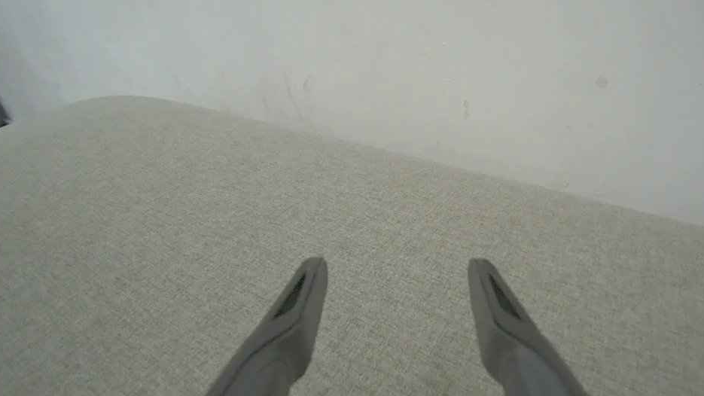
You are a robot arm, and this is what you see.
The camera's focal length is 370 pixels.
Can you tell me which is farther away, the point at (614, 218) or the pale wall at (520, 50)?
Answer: the pale wall at (520, 50)
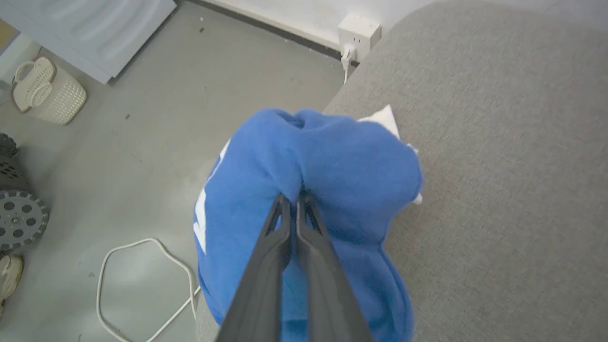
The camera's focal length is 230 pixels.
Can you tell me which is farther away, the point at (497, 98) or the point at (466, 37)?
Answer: the point at (466, 37)
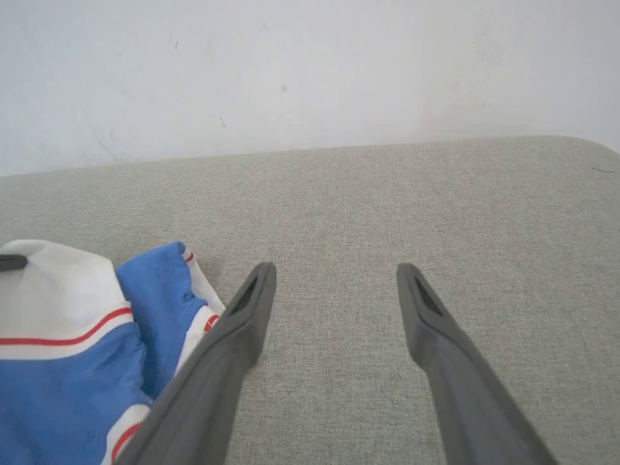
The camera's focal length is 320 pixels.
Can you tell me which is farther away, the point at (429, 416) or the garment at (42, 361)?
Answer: the garment at (42, 361)
